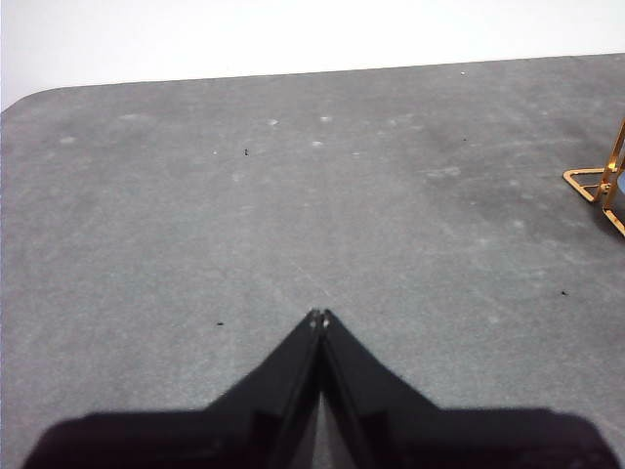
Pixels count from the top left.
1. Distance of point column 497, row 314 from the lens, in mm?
274
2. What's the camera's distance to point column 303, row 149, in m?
0.474
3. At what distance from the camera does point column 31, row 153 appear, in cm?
48.9
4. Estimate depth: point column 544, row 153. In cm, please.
44.2
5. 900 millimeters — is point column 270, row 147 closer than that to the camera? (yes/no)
yes
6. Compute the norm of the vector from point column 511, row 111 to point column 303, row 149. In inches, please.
10.2
